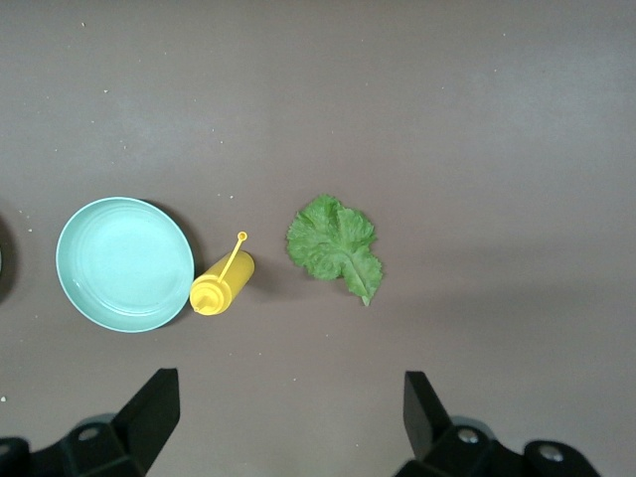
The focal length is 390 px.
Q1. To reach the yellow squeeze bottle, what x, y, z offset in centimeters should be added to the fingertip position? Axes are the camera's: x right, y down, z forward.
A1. (-10.0, -0.9, 25.0)

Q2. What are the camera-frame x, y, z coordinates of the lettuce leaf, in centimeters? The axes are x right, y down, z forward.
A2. (1.4, -0.6, 54.3)

